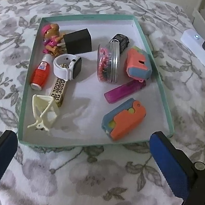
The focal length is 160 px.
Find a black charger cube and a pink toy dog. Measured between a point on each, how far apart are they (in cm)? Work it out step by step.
Black charger cube: pixel (78, 45), depth ~ 30.7 cm
Pink toy dog: pixel (52, 39), depth ~ 32.1 cm
Difference across the image ~ 5.8 cm
Depth difference = 32.1 - 30.7 = 1.4 cm
Straight-line distance = sqrt(difference across the image**2 + depth difference**2) = sqrt(5.8**2 + 1.4**2) = 6.0 cm
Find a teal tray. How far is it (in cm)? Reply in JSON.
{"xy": [95, 143], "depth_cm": 23.1}
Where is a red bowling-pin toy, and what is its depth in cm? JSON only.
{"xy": [40, 73], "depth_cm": 27.9}
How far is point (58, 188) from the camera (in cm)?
19.5
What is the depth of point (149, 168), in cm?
20.5
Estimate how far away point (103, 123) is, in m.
0.23
